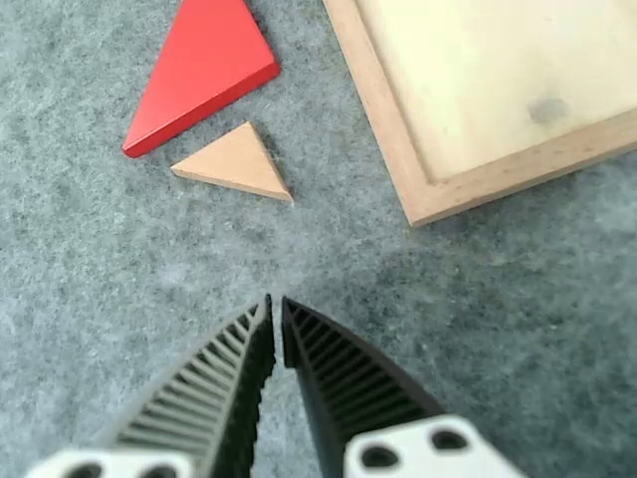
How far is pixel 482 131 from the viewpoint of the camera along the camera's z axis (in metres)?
0.147

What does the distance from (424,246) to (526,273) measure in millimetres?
31

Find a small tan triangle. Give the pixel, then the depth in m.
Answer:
(236, 162), 0.162 m

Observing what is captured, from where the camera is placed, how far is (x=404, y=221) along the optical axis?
150mm

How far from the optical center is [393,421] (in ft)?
0.264

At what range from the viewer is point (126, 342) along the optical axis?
16.8cm

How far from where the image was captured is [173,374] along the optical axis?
0.094 meters

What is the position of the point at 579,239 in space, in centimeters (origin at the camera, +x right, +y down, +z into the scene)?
(7.9, -0.1, 13.5)

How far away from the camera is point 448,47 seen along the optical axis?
156 mm

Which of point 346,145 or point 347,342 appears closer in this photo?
point 347,342

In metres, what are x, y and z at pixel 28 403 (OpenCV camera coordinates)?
(-0.112, 0.062, 0.174)

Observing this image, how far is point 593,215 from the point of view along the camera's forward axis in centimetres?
13.5

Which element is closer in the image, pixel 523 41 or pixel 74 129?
pixel 523 41

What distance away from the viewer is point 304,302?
15.3 centimetres

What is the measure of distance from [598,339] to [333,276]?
0.080m

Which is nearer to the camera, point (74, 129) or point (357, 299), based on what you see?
point (357, 299)

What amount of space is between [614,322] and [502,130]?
66mm
